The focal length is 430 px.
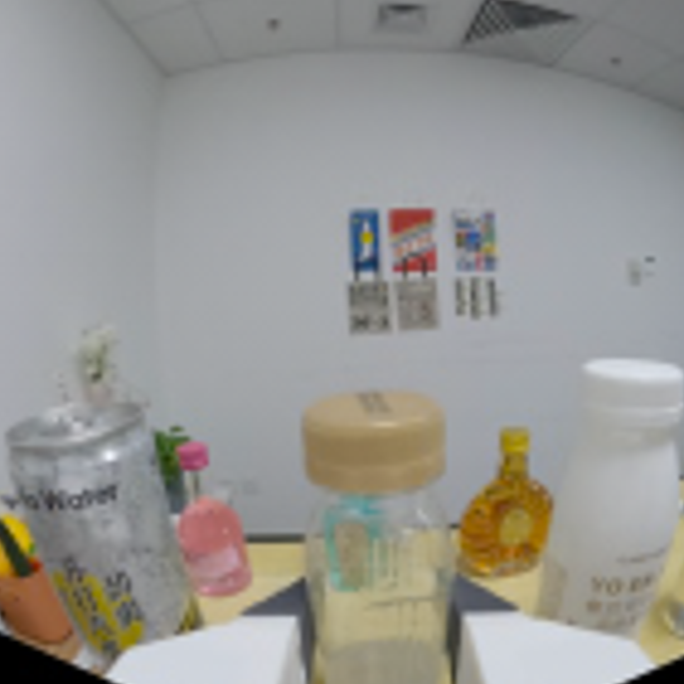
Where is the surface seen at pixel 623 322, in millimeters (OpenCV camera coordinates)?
(1516, -131, 1936)

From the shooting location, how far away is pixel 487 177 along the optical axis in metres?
1.877

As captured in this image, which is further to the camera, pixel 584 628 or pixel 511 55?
pixel 511 55

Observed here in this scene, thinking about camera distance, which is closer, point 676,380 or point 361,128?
point 676,380

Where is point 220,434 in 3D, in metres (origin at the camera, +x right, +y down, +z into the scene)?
(-0.600, 0.445, 1.990)

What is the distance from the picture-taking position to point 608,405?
0.112m

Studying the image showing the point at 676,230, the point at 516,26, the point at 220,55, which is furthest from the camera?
the point at 676,230

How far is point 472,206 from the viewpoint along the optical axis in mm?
1891

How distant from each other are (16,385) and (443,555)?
1.234m

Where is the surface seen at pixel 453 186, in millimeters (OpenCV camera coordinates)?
(520, -750, 1883)

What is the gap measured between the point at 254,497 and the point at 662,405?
84.15 inches

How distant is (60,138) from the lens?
104.7cm

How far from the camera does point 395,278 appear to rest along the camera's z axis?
192.3 cm

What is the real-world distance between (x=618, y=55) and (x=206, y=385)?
9.276 feet

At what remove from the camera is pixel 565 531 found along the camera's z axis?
0.403 ft

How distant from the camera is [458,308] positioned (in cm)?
193.3

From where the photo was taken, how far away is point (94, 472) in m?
0.099

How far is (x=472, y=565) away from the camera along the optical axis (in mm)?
228

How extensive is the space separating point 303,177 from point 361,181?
0.893 feet

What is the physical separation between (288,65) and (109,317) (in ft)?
4.939

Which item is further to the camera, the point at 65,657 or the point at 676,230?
the point at 676,230

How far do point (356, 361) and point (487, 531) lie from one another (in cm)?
173.5

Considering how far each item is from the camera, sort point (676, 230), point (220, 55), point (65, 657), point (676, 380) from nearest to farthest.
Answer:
point (676, 380) → point (65, 657) → point (220, 55) → point (676, 230)
